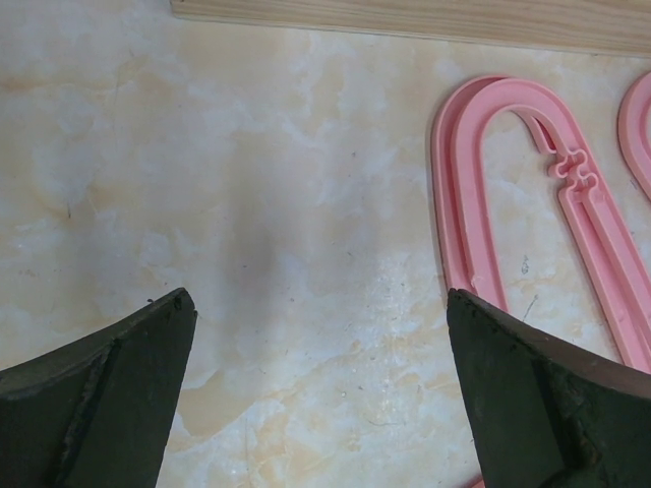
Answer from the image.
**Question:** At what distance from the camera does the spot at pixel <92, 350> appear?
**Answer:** It's 0.092 meters away.

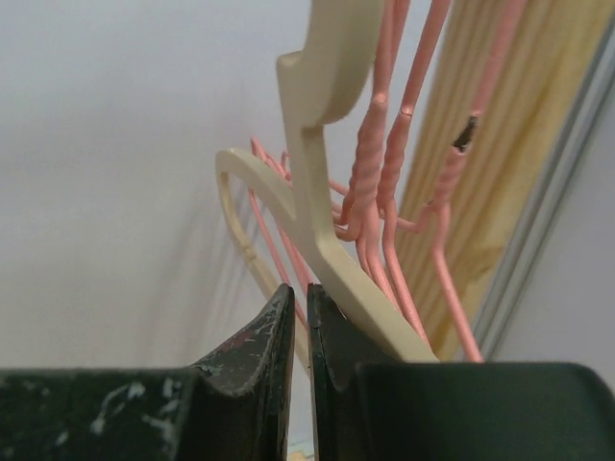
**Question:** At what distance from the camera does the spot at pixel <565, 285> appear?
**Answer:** It's 0.483 meters away.

